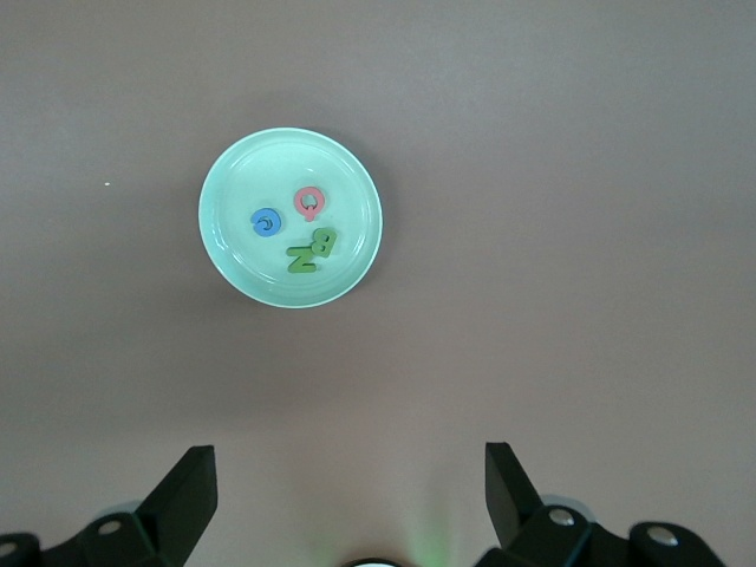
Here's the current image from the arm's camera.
1. How much is the width of the green plate?
Maybe 198 mm.
2. Find the distance between the green plate and the camera.
The green plate sits about 520 mm away.
